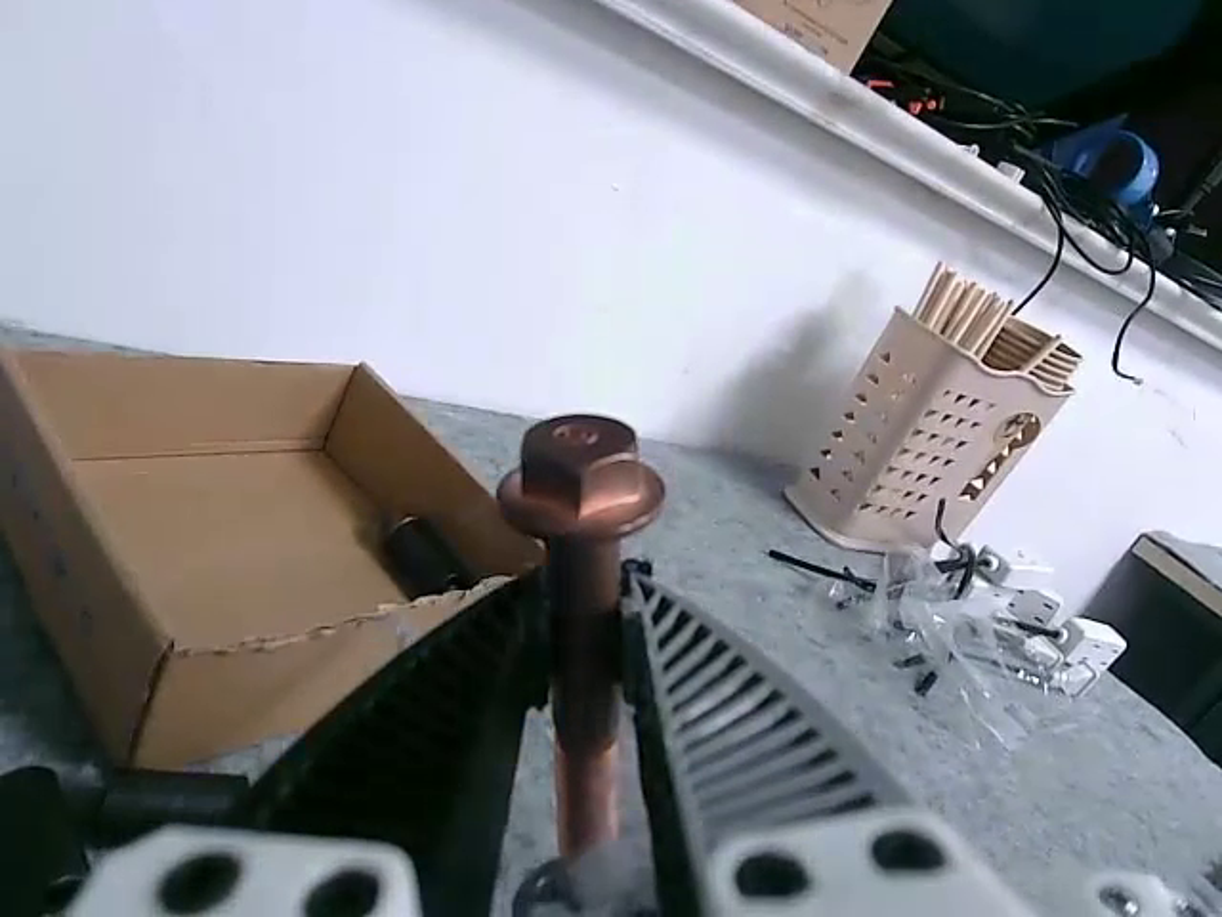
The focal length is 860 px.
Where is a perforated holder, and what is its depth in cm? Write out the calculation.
Pixel: (936, 425)
Edges: (865, 547), (978, 359)
Span in the image = sqrt((978 - 865)^2 + (547 - 359)^2) = 219 px
True span ≈ 15.3 cm
Distance from the camera = focal length * true span / span in the image = 860 * 15.3 / 219 = 60.1 cm
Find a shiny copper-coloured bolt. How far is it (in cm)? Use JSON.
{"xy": [583, 491], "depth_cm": 10.4}
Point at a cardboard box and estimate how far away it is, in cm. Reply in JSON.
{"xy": [193, 505], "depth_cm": 34.2}
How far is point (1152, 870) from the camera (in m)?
0.419
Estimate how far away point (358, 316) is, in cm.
47.9
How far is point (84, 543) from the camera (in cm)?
24.0
